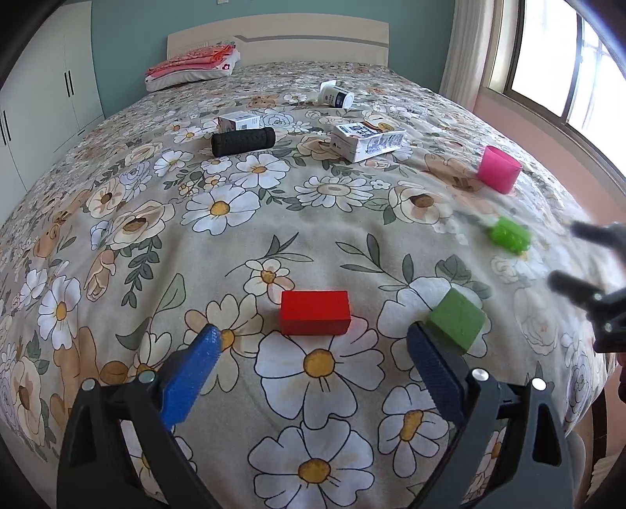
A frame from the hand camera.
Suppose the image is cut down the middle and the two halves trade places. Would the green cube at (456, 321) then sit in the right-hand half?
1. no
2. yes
1
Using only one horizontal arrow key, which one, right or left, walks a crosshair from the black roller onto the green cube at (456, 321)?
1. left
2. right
2
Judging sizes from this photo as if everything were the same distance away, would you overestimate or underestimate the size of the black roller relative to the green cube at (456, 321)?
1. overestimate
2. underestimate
2
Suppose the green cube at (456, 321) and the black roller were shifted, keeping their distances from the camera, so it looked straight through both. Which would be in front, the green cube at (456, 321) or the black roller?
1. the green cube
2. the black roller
1
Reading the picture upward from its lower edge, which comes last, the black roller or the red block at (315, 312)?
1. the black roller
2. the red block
1
